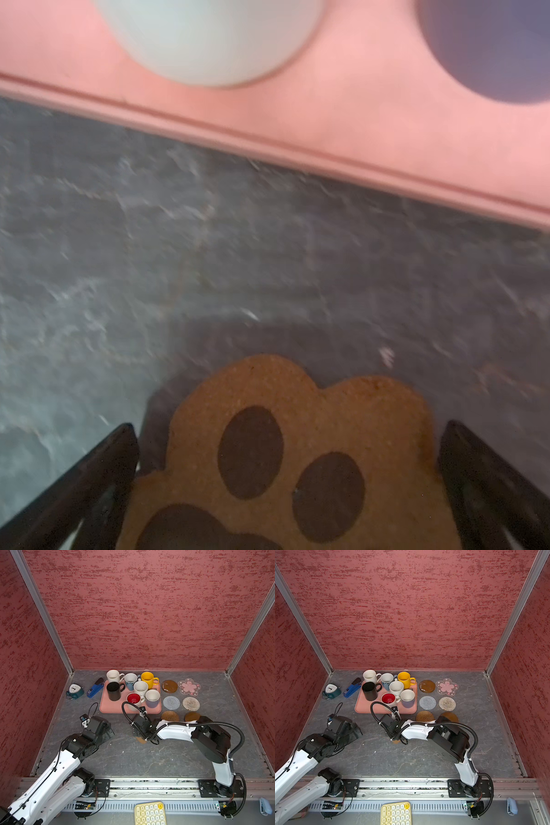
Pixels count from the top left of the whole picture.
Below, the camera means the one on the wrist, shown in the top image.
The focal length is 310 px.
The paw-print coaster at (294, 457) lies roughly 0.9 cm from the fingertips.
